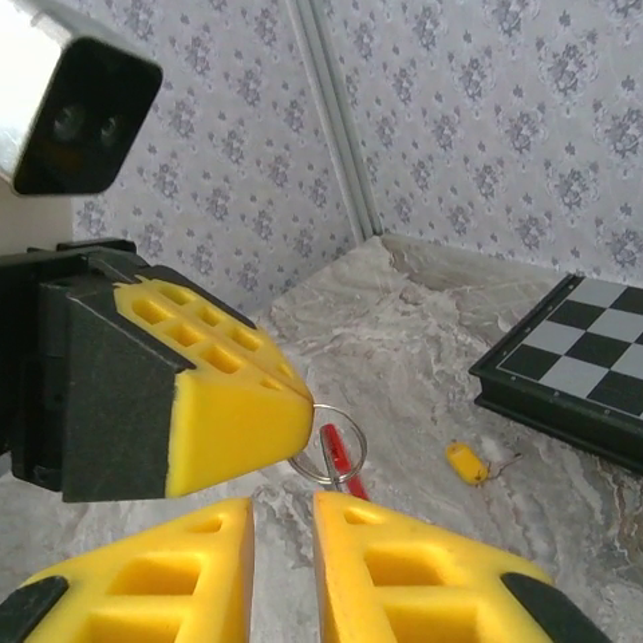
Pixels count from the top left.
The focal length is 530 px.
Would turning the camera left reduce the error in centring the small yellow-orange key at <461, 458>? Format: JSON
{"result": "no"}
Which side edge of the image is the chessboard at <602, 367> not close to, left or right? Format: JSON
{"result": "left"}
Does dragging the chessboard at <602, 367> rightward take it away from the middle of the image? Format: JSON
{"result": "yes"}
